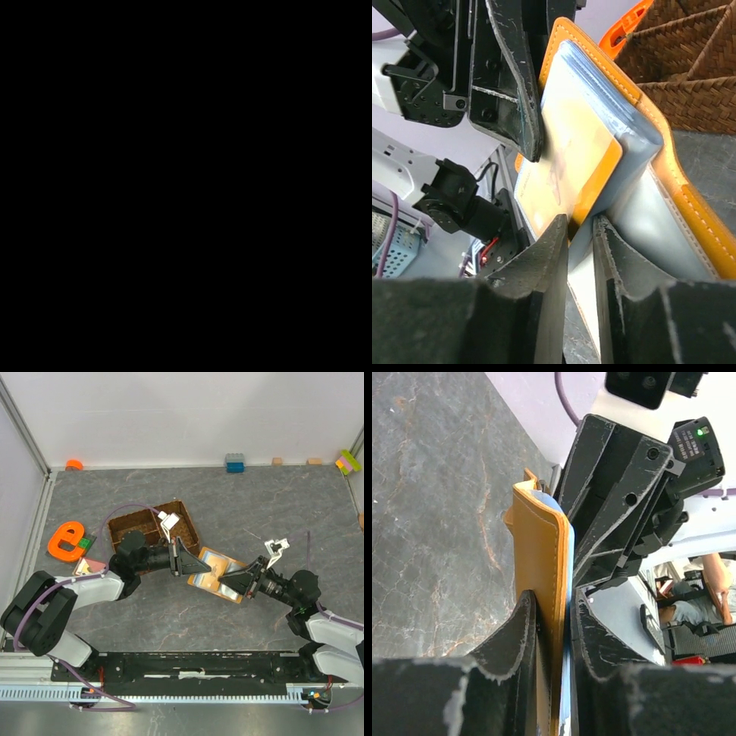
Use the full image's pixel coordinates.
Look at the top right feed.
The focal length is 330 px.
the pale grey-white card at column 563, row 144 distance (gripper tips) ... 35 millimetres.
